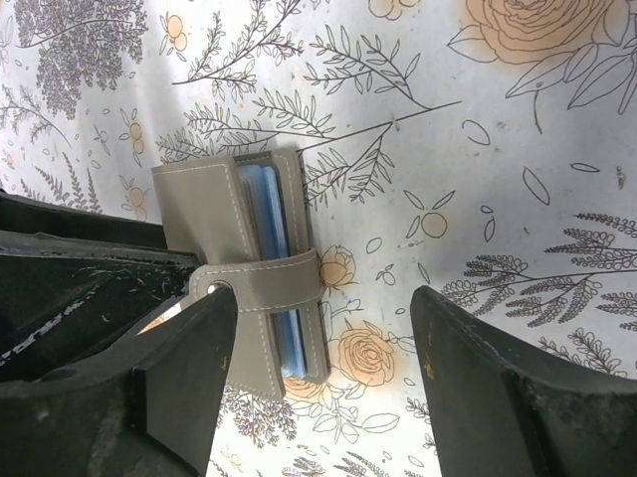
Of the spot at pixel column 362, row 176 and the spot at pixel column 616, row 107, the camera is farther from the spot at pixel column 362, row 176.
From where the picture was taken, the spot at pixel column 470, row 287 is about 14.8 centimeters away.
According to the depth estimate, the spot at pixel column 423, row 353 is 13.2 centimeters from the camera.
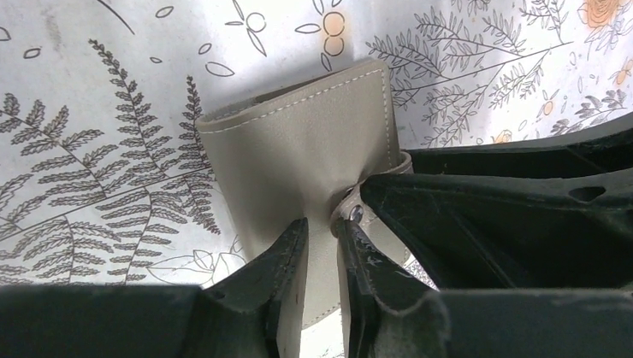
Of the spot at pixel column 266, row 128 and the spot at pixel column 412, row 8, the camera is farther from the spot at pixel column 412, row 8.
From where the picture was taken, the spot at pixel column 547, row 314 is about 3.1 centimeters away.
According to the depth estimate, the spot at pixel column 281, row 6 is 13.1 centimeters from the camera.
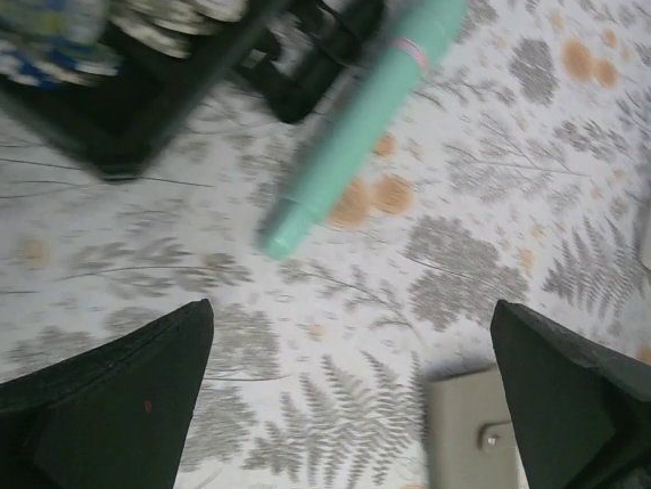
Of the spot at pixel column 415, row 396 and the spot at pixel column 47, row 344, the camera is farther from the spot at pixel column 415, row 396.
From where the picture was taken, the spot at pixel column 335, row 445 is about 34.0 centimeters away.
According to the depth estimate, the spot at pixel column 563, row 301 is 43.0 centimeters from the camera.
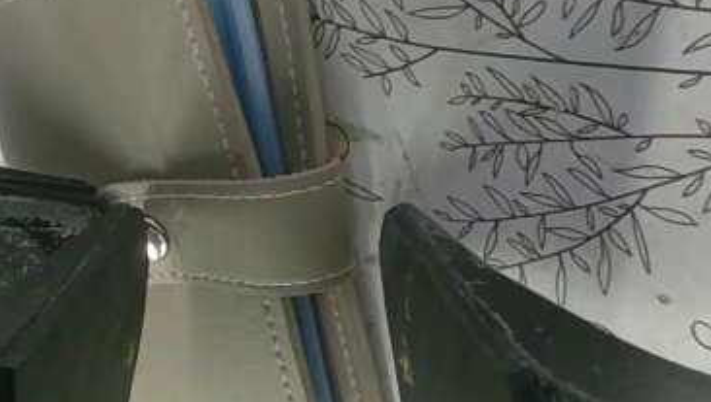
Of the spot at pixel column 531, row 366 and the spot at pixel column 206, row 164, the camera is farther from the spot at pixel column 206, row 164.
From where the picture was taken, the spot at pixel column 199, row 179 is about 15.1 centimeters away.
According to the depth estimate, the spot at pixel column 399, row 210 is 13.9 centimeters from the camera.
